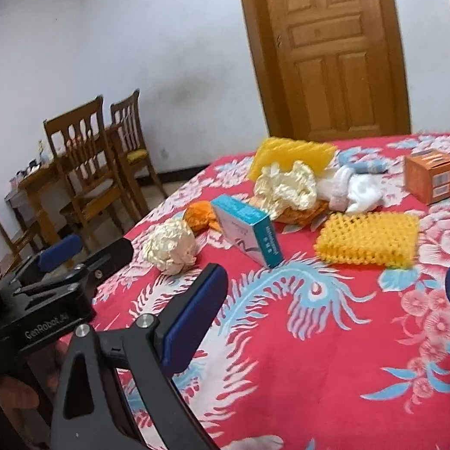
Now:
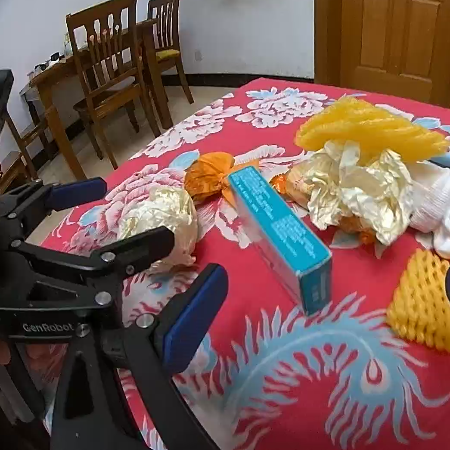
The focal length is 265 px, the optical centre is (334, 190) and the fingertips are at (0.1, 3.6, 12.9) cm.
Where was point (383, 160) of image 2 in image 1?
[294, 167]
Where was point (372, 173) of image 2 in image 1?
[288, 175]
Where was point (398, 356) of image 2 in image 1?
[331, 276]
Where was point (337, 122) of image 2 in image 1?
[263, 153]
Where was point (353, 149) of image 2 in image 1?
[275, 164]
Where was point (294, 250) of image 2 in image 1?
[249, 217]
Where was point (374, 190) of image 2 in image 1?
[291, 183]
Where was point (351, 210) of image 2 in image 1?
[281, 198]
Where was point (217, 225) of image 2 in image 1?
[209, 242]
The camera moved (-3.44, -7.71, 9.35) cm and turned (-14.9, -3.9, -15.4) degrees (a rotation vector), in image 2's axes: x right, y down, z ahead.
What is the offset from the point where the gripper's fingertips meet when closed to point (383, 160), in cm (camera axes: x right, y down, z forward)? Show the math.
Same point in image 1: (294, 167)
Lens distortion: small
Without the rotation = (294, 167) rotated by (14.9, 3.9, 15.4) degrees = (328, 87)
Parallax in y = 87 - 160 = -73 px
Pixels from centre = 87 - 190 = -103 px
Depth = (focal length · move down - pixels from centre · move ahead) / parallax = (265 · (-7.71) - (-103) · 9.35) / (-73) = (-2043.15 - (-963.05)) / (-73) = -1080.1 / (-73) = 14.8 cm
Right of the camera = (x - centre x) · depth / focal length = (383 - 334) · 14.8 / 265 = 2.7 cm
Down from the camera = (y - centre y) · depth / focal length = (160 - 190) · 14.8 / 265 = -1.7 cm
Offset = (right, down, depth) - fingertips = (2.7, -1.7, 14.8) - (0.1, 3.6, 12.9) = (2.6, -5.3, 1.9) cm
Between the fingers? no
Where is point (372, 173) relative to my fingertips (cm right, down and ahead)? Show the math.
Same point in image 1: (288, 175)
Lens distortion: small
Without the rotation = (288, 175) rotated by (14.9, 3.9, 15.4) degrees = (320, 94)
Parallax in y = 94 - 173 = -79 px
Pixels from centre = 94 - 190 = -96 px
Depth = (focal length · move down - pixels from centre · move ahead) / parallax = (265 · (-7.71) - (-96) · 9.35) / (-79) = (-2043.15 - (-897.6)) / (-79) = -1145.55 / (-79) = 14.5 cm
Right of the camera = (x - centre x) · depth / focal length = (372 - 334) · 14.5 / 265 = 2.1 cm
Down from the camera = (y - centre y) · depth / focal length = (173 - 190) · 14.5 / 265 = -0.9 cm
Offset = (right, down, depth) - fingertips = (2.1, -0.9, 14.5) - (0.1, 3.6, 12.9) = (2.0, -4.5, 1.6) cm
Between the fingers? no
